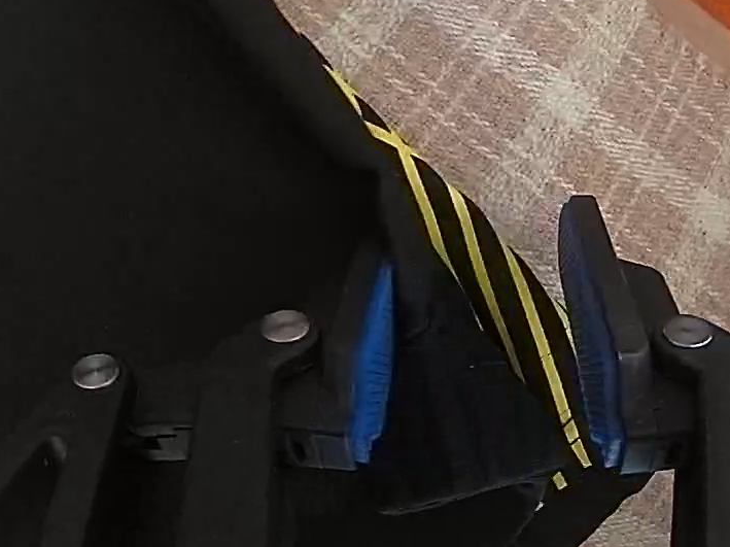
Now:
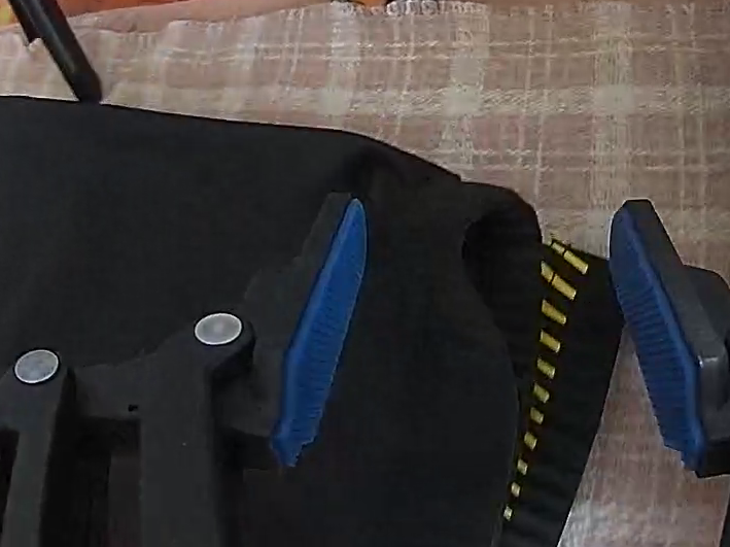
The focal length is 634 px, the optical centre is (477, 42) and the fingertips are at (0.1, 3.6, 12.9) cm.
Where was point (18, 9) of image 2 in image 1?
out of view
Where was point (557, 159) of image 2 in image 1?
[634, 245]
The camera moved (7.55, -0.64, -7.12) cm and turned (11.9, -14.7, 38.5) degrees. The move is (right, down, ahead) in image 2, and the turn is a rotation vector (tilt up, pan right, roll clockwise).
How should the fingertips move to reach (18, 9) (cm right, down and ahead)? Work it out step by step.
Match in image 1: out of view, so can't triangulate
Depth by eye: about 25.2 cm
Right of the camera: about -22.7 cm
Down from the camera: about -1.6 cm
Offset = (right, down, depth) - fingertips = (-22.7, -1.6, 25.2) - (0.1, 3.6, 12.9) = (-22.8, -5.2, 12.3) cm
Is that point where the fingertips would close? no
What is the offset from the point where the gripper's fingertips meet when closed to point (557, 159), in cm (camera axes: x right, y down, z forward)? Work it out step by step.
Match in image 1: (634, 245)
Lens distortion: large, but it has little effect on this depth
With the camera's turn undone = (634, 245) rotated by (-11.9, 14.7, -38.5) degrees = (998, 192)
Parallax in x = 998 - 557 = 441 px
Pixels from centre = 998 - 477 = 521 px
Depth = (focal length * move right - pixels from centre * move ahead) / parallax = (634 * 7.55 - 521 * (-7.12)) / 441 = (4786.7 - (-3709.52)) / 441 = 8496.22 / 441 = 19.3 cm
Right of the camera = (x - centre x) * depth / focal length = (557 - 477) * 19.3 / 634 = 2.4 cm
Down from the camera = (y - centre y) * depth / focal length = (159 - 42) * 19.3 / 634 = 3.6 cm
Offset = (right, down, depth) - fingertips = (2.4, 3.6, 19.3) - (0.1, 3.6, 12.9) = (2.3, 0.0, 6.4) cm
Is that point where the fingertips would close? no
